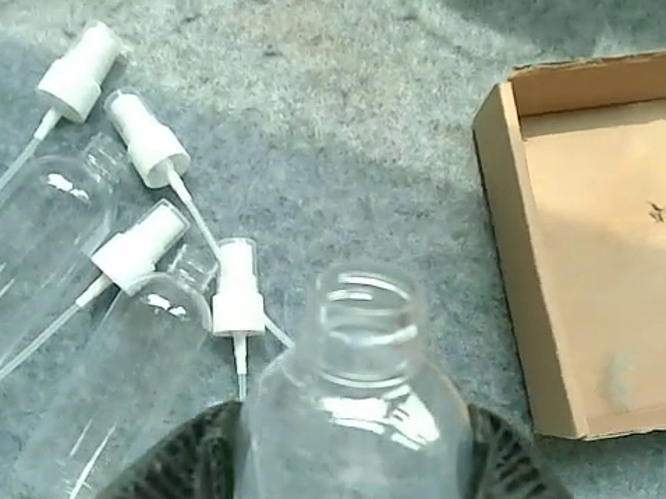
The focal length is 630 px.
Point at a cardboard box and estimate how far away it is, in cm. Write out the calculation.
Location: (509, 223)
Opposite edges: (609, 59), (654, 431)
Size in the image = sqrt((654 - 609)^2 + (431 - 59)^2) = 375 px
Physical size ≈ 15.9 cm
Depth = focal length * physical size / size in the image = 630 * 15.9 / 375 = 26.7 cm
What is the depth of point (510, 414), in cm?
29.0
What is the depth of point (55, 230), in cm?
28.4
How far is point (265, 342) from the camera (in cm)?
28.5
